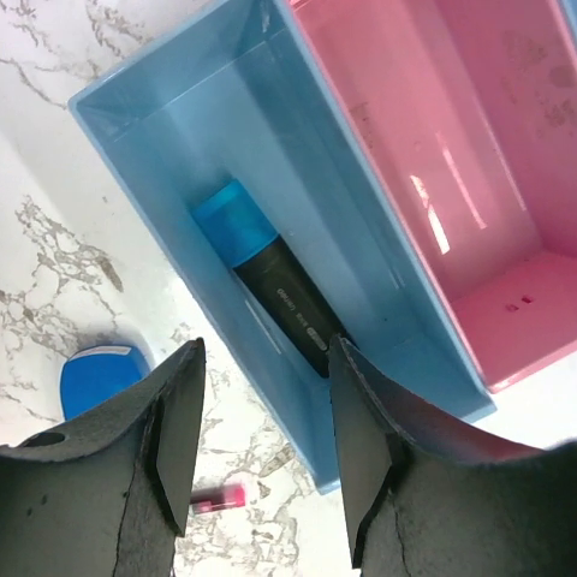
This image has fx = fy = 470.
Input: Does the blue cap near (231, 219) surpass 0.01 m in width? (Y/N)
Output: Y
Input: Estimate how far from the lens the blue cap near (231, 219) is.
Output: The depth is 0.210 m.
